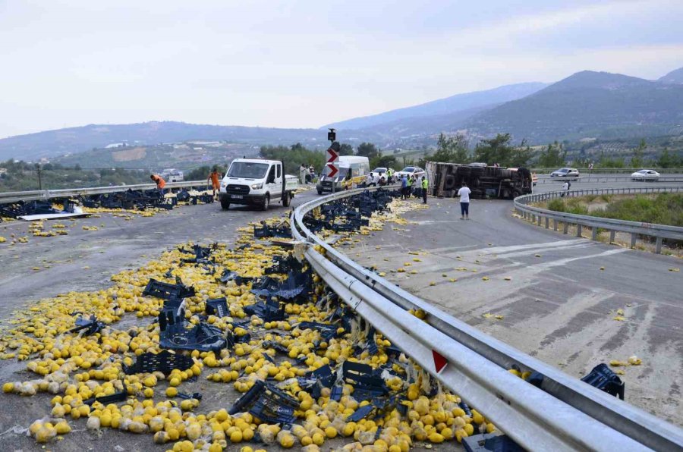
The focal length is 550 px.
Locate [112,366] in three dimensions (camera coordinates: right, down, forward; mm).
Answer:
(-2133, 1313, 5164)

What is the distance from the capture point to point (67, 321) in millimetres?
6598

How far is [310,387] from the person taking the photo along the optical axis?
480 centimetres

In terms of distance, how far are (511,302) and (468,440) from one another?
5685 millimetres

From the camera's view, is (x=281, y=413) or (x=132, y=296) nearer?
(x=281, y=413)

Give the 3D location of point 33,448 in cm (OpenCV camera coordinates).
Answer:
(-211, 153, 379)

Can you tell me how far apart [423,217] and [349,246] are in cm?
1126

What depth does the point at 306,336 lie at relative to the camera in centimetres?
633

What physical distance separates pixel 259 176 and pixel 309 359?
68.3ft

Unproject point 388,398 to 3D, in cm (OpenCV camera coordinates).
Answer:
(39, 141, 453)

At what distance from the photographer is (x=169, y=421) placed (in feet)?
13.6

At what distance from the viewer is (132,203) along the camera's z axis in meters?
24.5

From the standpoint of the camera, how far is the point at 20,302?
7742 mm

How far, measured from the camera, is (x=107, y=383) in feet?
15.5

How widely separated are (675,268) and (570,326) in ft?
24.2

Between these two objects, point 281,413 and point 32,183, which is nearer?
point 281,413

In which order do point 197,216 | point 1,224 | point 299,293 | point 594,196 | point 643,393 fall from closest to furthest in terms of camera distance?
1. point 643,393
2. point 299,293
3. point 1,224
4. point 197,216
5. point 594,196

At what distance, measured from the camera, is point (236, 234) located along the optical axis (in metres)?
16.4

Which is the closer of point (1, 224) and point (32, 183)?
point (1, 224)

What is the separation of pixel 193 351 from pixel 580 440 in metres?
4.15

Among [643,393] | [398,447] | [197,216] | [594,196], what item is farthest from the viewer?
[594,196]

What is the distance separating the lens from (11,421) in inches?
164

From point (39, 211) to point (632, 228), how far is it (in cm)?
2035
